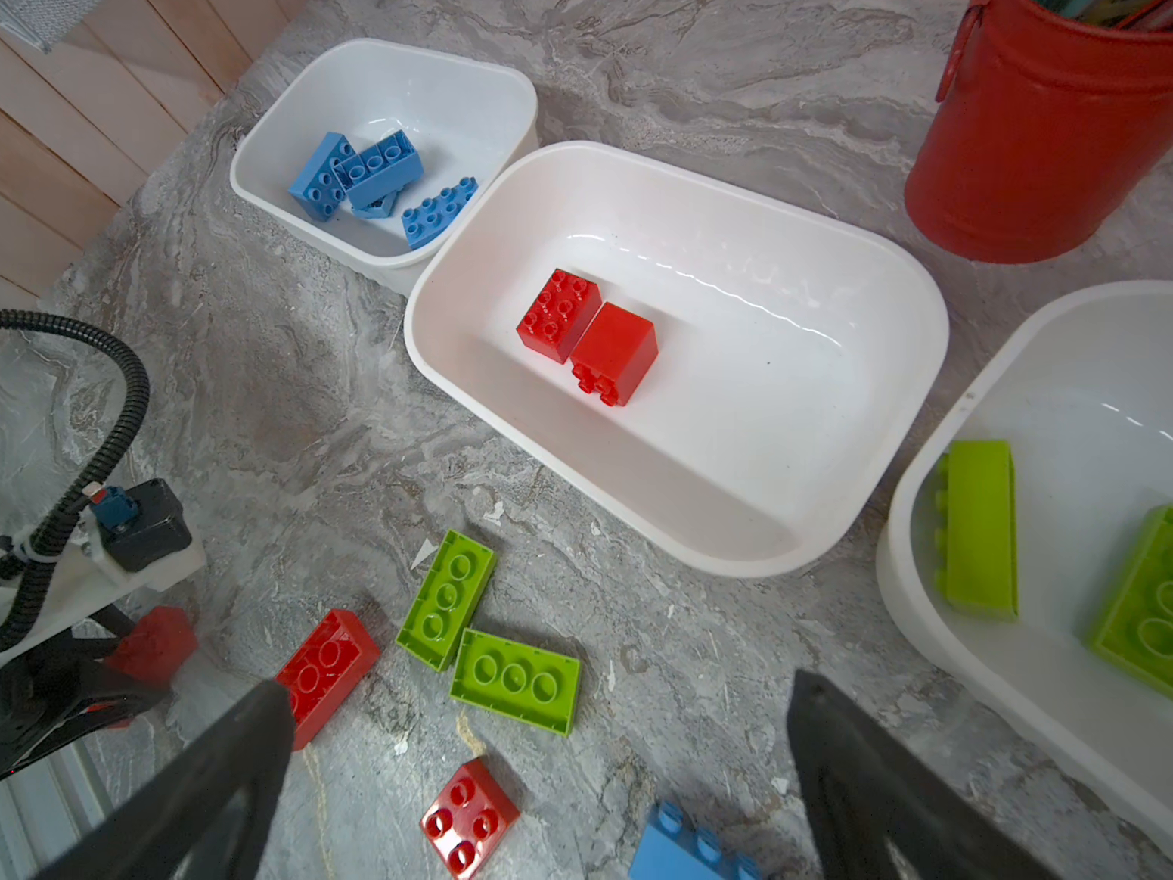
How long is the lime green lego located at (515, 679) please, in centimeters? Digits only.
6.4

